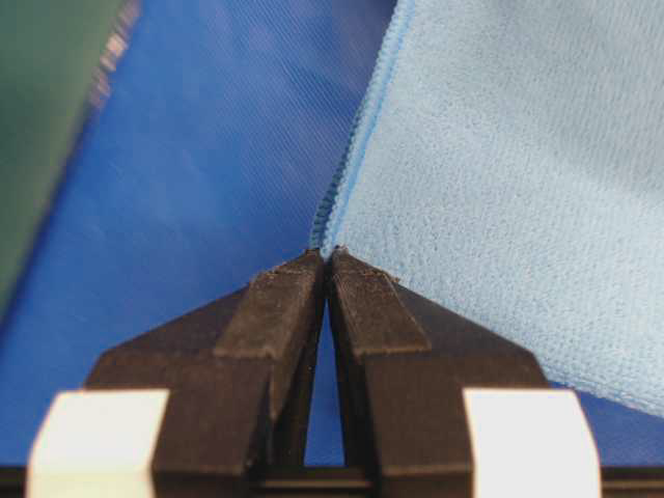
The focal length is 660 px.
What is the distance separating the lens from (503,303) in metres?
0.17

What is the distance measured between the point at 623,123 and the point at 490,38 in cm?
4.3

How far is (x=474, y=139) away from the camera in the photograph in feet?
0.60

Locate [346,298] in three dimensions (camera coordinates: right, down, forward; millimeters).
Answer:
(5, 10, 120)

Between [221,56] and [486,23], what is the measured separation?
8.3cm

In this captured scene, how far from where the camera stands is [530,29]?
0.18 metres

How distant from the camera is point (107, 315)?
200 mm

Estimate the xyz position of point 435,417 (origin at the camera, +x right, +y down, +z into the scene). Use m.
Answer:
(0.013, 0.020, 0.076)

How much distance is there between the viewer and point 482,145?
0.18m

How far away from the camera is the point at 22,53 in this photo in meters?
0.23

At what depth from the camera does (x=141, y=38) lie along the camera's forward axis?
0.22 meters

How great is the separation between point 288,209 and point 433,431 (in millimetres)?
128

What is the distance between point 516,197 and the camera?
7.06 inches

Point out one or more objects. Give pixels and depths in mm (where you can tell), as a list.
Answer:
- darker royal-blue table covering (209, 156): 205 mm
- thin stitched hem (360, 142)

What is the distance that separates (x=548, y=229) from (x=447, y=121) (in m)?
0.04
